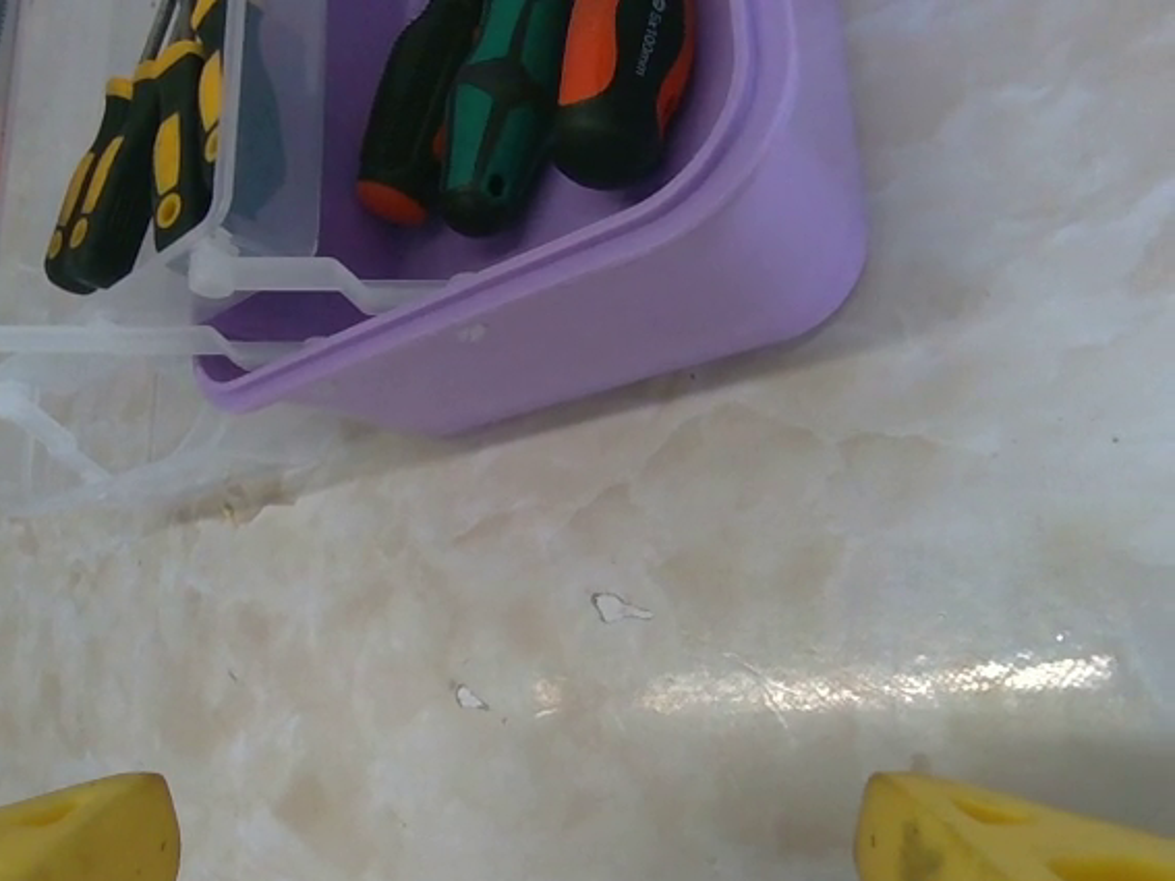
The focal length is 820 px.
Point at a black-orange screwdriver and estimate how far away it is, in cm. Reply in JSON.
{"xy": [628, 57], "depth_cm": 18.4}
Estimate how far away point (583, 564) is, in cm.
20.7
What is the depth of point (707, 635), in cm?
18.3
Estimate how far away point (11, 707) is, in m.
0.41
